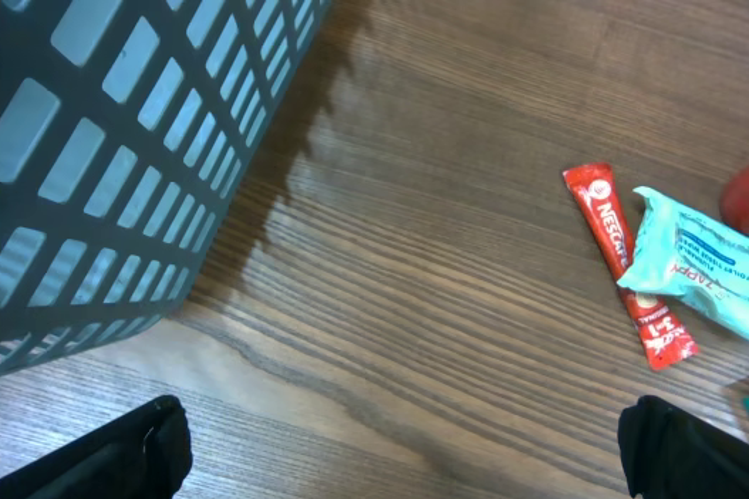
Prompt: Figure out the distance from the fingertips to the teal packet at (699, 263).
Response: About 28.3 cm.

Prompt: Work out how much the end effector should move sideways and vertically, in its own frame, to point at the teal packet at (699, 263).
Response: 19.0 cm to the right and 6.5 cm down.

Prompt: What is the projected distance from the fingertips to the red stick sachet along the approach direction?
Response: About 18.9 cm.

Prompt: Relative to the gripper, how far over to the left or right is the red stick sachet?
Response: 17.7 cm to the right.

